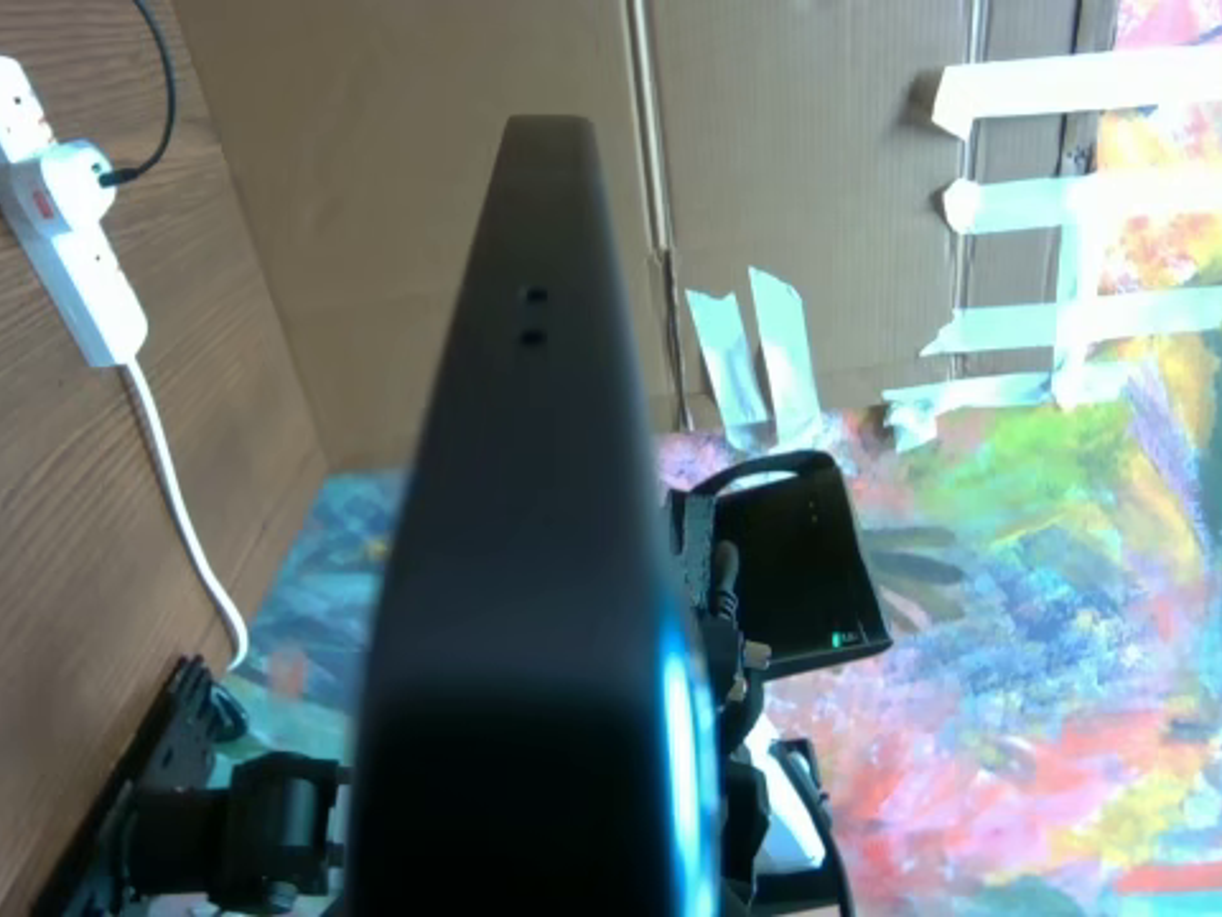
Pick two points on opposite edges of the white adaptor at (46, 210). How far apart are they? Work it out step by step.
Actual span ~ 6.5 cm
Edge pixels: (12, 230), (99, 181)
Apparent span = sqrt((99 - 12)**2 + (230 - 181)**2) = 100 px
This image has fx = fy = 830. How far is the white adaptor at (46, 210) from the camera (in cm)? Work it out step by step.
Distance from the camera = focal length * actual span / apparent span = 830 * 6.5 / 100 = 54.0 cm
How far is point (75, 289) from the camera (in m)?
0.56
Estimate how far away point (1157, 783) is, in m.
1.24
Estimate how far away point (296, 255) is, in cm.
91.3
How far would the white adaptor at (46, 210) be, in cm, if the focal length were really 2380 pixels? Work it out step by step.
Distance from the camera = focal length * actual span / apparent span = 2380 * 6.5 / 100 = 154.7 cm
